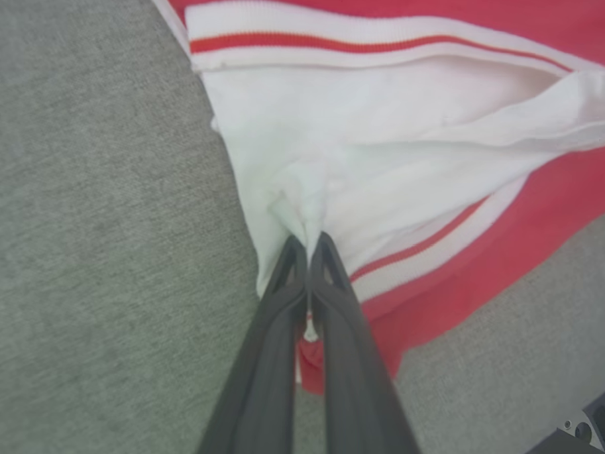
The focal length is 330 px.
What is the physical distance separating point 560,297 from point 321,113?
0.432 feet

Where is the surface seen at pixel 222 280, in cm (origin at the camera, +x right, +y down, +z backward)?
(-2.8, 1.9, -11.6)

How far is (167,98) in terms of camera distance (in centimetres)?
11.7

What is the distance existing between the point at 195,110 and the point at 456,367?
14.2cm

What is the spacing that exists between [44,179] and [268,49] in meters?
0.089

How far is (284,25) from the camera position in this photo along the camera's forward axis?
0.376ft

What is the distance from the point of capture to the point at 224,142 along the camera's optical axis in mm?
116

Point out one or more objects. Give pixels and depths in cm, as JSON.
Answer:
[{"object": "white sleeve cloth", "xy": [364, 156], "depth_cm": 11.5}]

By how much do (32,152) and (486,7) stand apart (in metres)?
0.184

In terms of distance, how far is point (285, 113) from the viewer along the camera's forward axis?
0.380 feet

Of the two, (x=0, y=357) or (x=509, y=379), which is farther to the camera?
(x=509, y=379)

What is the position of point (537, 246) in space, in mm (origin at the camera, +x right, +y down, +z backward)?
(100, 8, -130)

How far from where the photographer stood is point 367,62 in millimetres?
118

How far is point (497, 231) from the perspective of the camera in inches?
4.89

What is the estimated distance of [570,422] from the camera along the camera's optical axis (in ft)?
0.446

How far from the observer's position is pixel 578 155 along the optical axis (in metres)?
0.128

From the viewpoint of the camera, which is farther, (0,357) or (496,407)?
(496,407)
